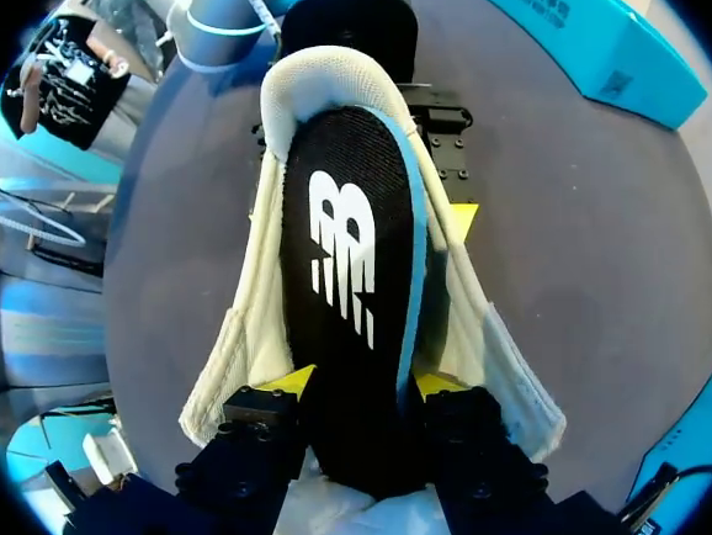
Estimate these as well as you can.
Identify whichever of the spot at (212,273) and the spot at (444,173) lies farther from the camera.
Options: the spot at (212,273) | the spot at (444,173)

the spot at (212,273)

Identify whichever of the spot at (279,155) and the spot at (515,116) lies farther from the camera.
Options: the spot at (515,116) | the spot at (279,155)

the spot at (515,116)

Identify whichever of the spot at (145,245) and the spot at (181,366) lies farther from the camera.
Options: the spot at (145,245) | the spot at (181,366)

the spot at (145,245)

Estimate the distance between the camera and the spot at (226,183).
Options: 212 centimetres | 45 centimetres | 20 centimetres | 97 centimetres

20 centimetres

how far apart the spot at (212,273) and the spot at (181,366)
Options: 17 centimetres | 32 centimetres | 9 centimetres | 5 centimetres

9 centimetres

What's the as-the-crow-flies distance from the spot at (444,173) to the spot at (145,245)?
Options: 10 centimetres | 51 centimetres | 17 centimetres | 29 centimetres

29 centimetres

